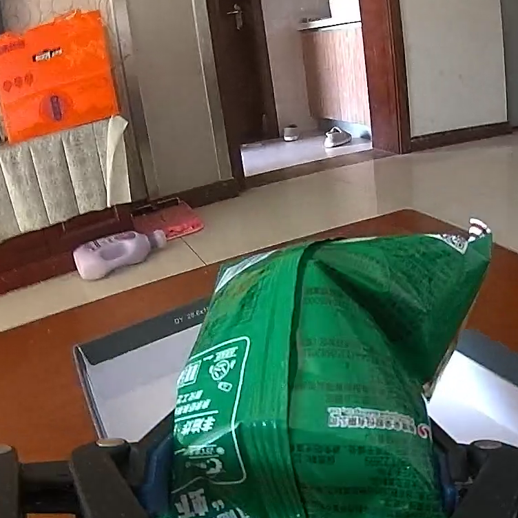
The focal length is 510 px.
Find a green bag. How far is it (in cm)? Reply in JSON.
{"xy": [301, 424], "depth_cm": 9.7}
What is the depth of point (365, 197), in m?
2.100
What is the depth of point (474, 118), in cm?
285.3
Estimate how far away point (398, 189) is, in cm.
214.9
